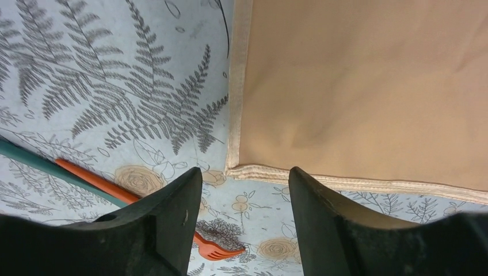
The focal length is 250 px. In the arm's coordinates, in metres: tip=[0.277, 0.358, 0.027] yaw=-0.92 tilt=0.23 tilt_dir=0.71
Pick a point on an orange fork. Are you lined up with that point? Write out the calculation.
Orange fork: pixel (212, 252)
Spot straight below the gripper: (245, 148)
Gap right in the image: about -0.031 m
Gap up in the image: about -0.111 m
Image right, in the arm's axes = (cos(yaw), sin(yaw)) = (cos(-0.92), sin(-0.92)) = (0.606, -0.796)
Image up, in the arm's axes = (-sin(yaw), cos(yaw)) = (0.796, 0.606)
Move = gap right * image right + gap up * image up = -0.031 * (0.606, -0.796) + (-0.111) * (0.796, 0.606) = (-0.107, -0.043) m
Target = tip + move = (0.277, 0.358) + (-0.107, -0.043) = (0.170, 0.315) m
Distance to move = sqrt((-0.107)^2 + (-0.043)^2) = 0.115 m
Lined up (within 0.02 m)? 0.115 >= 0.02, so no
